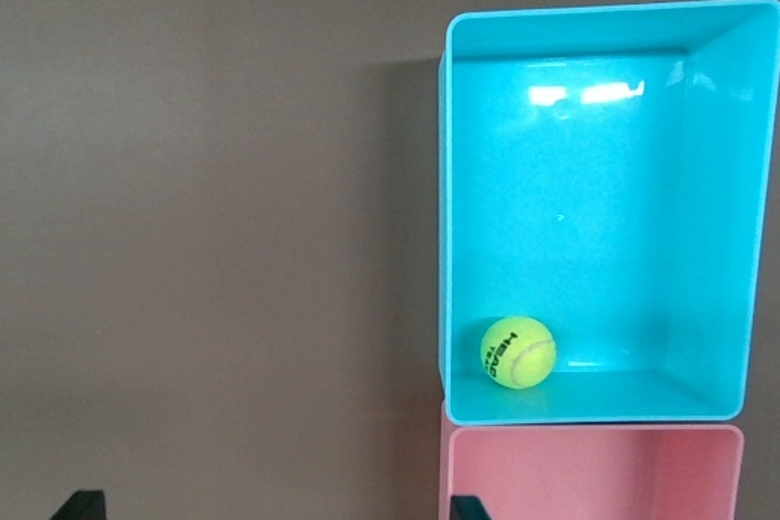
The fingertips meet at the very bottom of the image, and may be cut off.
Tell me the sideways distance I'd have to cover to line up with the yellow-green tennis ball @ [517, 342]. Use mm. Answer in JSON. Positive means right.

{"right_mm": 190}

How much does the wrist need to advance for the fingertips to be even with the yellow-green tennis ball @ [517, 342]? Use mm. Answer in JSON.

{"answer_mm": 357}

